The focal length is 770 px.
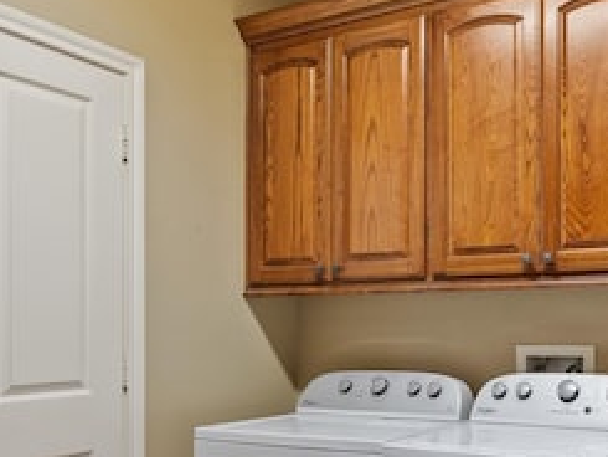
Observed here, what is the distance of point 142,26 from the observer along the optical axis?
268 centimetres

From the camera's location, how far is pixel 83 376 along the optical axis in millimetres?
2432

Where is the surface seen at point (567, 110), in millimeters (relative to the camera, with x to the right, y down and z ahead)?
(776, -349, 2167)

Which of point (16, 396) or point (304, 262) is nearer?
point (16, 396)

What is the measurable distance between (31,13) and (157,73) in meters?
0.43

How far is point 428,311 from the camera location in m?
2.79

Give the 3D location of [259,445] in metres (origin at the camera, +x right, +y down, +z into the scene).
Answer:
(-0.12, 0.65, 2.32)

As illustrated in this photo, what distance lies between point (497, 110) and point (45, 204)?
1.35 metres

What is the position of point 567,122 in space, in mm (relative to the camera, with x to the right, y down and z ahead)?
(776, -312, 2165)

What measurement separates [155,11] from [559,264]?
157 centimetres

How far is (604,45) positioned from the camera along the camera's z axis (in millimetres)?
2110

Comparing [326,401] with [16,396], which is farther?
[326,401]

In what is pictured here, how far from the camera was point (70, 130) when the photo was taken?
8.10 ft

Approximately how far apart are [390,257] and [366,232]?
13 centimetres

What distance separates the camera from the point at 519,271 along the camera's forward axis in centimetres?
223

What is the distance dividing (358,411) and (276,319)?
554 millimetres

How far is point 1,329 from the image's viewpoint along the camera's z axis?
226 centimetres

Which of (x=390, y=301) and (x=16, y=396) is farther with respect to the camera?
(x=390, y=301)

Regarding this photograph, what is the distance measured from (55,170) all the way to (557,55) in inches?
58.9

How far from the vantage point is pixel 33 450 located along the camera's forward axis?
7.54 ft

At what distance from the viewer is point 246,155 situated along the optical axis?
9.79 feet
